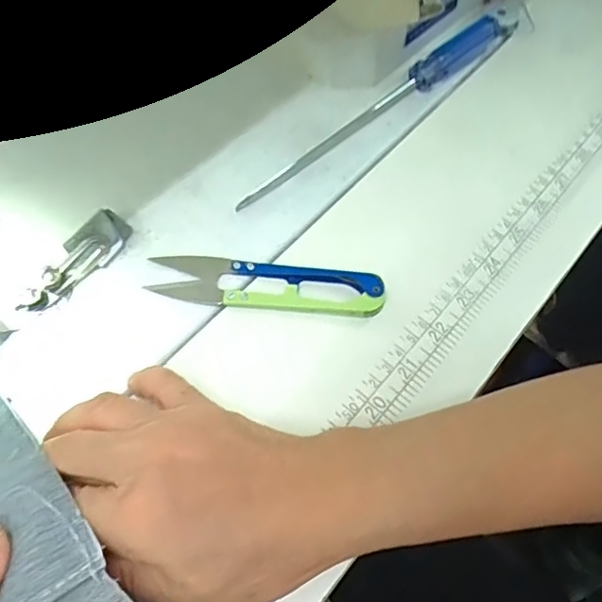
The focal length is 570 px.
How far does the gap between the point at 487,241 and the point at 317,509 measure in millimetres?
183

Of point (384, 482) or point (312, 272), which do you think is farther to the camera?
point (312, 272)

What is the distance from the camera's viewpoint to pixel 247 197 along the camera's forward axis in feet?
1.045

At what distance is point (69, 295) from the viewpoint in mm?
292

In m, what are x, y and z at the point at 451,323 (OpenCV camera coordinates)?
(0.075, 0.011, 0.284)

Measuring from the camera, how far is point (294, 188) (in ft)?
1.068

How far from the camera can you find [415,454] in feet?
0.666

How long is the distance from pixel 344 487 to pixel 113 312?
15.6cm

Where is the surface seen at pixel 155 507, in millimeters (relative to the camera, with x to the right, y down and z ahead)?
(-49, 70, 192)

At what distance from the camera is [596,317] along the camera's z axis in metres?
0.442

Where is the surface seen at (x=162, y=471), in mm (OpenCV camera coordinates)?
(-48, 59, 198)

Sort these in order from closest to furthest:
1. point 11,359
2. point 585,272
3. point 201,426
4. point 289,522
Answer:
point 289,522
point 201,426
point 11,359
point 585,272

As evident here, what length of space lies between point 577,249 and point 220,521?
0.758ft

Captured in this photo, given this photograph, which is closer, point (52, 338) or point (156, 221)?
point (52, 338)

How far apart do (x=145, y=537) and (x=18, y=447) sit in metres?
0.072

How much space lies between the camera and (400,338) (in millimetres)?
281

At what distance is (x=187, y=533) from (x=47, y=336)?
141mm

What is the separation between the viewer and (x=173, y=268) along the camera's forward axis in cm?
29.8

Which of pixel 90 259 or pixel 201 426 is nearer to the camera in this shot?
pixel 201 426

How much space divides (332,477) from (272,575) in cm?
3.8

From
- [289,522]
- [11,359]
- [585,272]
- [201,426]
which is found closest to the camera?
[289,522]

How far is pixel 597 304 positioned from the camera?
1.425 feet

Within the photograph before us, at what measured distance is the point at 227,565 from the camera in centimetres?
18.8
